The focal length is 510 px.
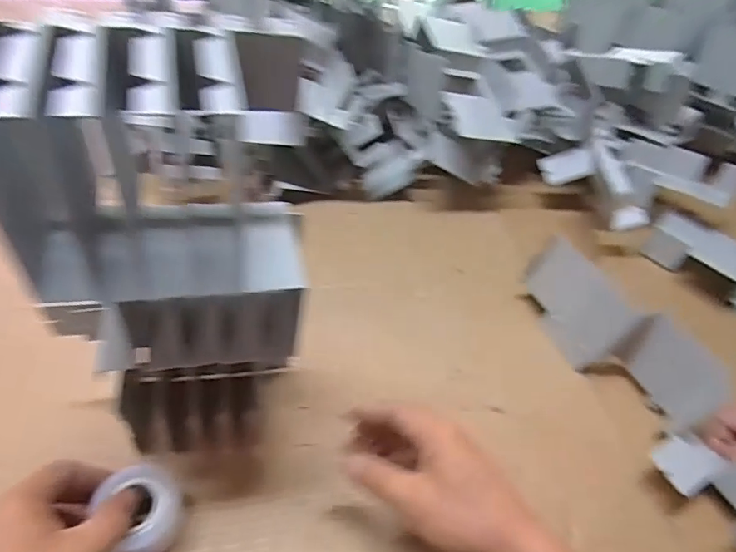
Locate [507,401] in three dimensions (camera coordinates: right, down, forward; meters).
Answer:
(0.131, 0.118, 0.475)

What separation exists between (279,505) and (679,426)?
1.170ft

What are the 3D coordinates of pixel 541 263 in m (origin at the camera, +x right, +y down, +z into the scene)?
(0.186, -0.014, 0.543)

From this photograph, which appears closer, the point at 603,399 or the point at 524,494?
the point at 524,494

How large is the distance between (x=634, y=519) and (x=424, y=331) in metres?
0.240

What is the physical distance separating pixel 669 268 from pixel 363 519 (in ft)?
1.583

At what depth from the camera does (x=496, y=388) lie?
0.483 meters

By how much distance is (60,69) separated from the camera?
197 millimetres

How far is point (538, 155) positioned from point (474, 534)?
19.77 inches

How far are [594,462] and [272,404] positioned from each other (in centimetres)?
28.8

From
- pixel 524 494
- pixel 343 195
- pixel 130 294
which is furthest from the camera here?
pixel 343 195

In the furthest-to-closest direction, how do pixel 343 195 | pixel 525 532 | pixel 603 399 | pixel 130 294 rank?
1. pixel 343 195
2. pixel 603 399
3. pixel 525 532
4. pixel 130 294

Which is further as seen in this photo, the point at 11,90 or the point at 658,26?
the point at 658,26

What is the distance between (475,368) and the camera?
49.6 cm

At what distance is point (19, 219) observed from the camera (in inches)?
8.63

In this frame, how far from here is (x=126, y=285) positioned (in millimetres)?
260

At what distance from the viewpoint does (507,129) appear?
22.96 inches

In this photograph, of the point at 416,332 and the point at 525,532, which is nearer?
the point at 525,532

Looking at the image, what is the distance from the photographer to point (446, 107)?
59.3 centimetres

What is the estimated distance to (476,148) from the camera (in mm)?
625

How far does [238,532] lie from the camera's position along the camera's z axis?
395mm

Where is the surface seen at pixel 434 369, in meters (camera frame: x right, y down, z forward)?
(0.065, 0.091, 0.494)

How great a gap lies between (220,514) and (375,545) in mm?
125
